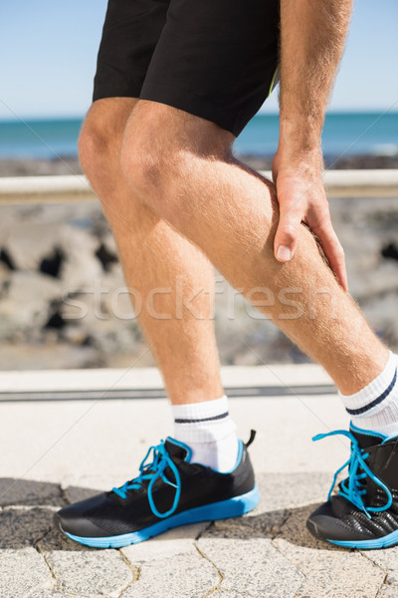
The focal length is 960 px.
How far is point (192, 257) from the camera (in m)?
1.341
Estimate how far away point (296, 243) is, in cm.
115.1
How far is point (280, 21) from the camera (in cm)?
115.2
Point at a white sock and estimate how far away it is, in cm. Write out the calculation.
Pixel: (208, 433)
Edge pixels: (188, 404), (232, 468)
Apparent span = sqrt((232 - 188)^2 + (468 - 404)^2) = 78 px
Physical span ≈ 10.8 cm
Depth = focal length * physical span / apparent span = 960 * 10.8 / 78 = 132.9 cm
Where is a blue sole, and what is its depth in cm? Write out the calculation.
Pixel: (176, 521)
Edge pixels: (75, 541), (258, 499)
Apparent span = sqrt((258 - 75)^2 + (541 - 499)^2) = 188 px
Physical span ≈ 25.9 cm
Depth = focal length * physical span / apparent span = 960 * 25.9 / 188 = 132.3 cm
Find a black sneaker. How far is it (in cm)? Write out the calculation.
Pixel: (162, 499)
Edge pixels: (61, 529), (252, 471)
Apparent span = sqrt((252 - 61)^2 + (529 - 471)^2) = 200 px
Physical span ≈ 27.2 cm
Depth = focal length * physical span / apparent span = 960 * 27.2 / 200 = 130.6 cm
